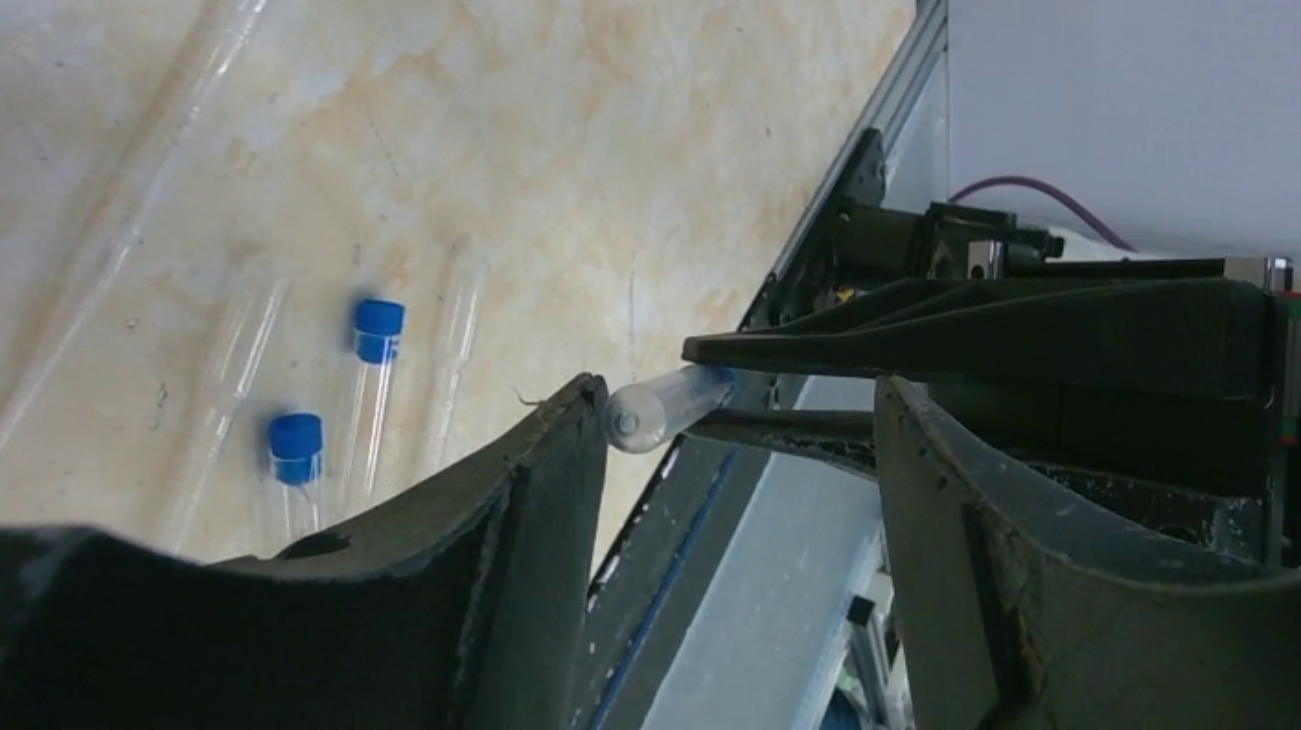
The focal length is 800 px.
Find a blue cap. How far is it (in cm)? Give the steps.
Location: (295, 427)
Edge pixels: (294, 414), (294, 484)
Size in pixels = 484 - 414 = 70 px
True size ≈ 1.9 cm
Depth = focal length * true size / size in pixels = 800 * 1.9 / 70 = 21.7 cm
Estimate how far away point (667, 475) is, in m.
0.43
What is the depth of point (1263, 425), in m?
0.15
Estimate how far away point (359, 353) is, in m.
0.23
